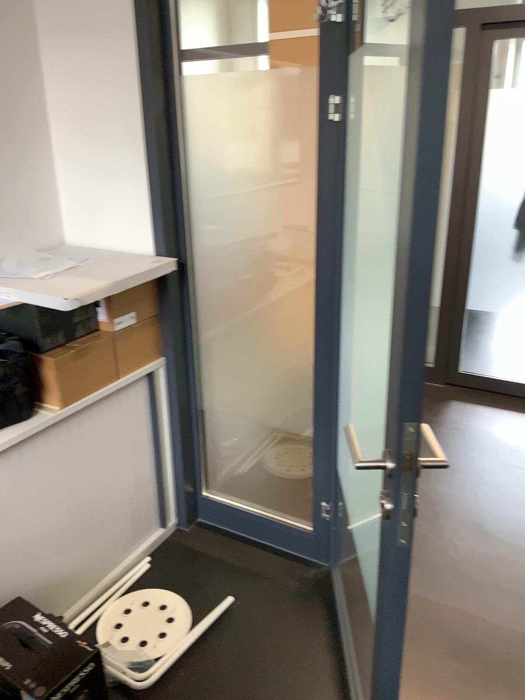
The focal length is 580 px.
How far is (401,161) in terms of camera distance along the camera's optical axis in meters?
0.85

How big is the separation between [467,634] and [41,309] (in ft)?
5.66

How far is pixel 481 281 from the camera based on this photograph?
347 cm

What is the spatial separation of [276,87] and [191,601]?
68.7 inches

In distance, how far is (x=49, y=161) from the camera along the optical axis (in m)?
2.16

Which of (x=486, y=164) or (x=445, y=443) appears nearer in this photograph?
(x=445, y=443)

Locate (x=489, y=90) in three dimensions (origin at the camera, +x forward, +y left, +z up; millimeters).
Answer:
(3133, -1228, 1358)

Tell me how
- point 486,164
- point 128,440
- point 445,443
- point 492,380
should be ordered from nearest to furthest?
point 128,440 < point 445,443 < point 486,164 < point 492,380

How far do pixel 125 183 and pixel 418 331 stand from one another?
1441 millimetres

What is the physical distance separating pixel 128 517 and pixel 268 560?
1.85 ft

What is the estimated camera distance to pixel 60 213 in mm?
2227

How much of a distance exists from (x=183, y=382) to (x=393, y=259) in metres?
1.49

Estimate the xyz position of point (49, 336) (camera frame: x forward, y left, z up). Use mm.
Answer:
(1788, 652, 18)

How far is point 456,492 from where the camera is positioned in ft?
8.62

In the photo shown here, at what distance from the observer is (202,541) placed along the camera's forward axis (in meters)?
2.38

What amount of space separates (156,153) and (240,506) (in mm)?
1410

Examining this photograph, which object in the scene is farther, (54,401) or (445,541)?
(445,541)

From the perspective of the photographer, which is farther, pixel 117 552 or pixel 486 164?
pixel 486 164

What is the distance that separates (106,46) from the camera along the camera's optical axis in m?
1.91

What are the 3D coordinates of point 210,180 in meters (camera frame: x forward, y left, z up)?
(2.01, 0.18, 0.56)

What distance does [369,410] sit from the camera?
1.08m

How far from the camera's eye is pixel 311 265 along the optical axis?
1904 millimetres

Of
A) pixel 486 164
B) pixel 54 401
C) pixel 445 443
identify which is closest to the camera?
pixel 54 401
